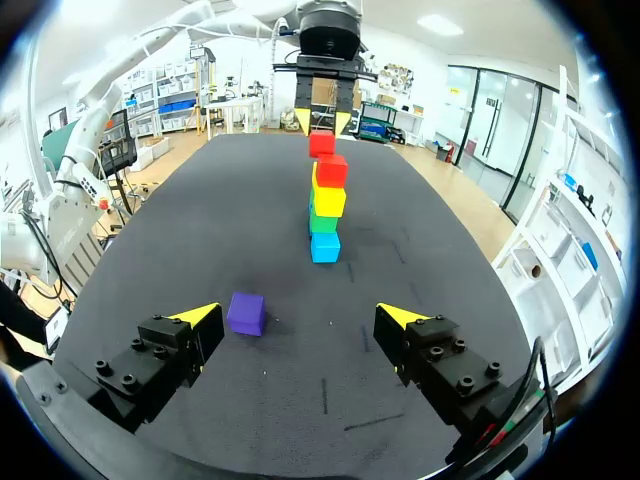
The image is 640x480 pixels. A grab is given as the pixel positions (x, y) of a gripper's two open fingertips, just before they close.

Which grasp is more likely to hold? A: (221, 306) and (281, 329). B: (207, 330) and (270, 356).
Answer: A

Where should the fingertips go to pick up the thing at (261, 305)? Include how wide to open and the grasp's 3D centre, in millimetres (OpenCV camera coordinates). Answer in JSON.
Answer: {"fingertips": [[224, 316], [276, 323]], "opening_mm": 52, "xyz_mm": [-55, 87, 191]}

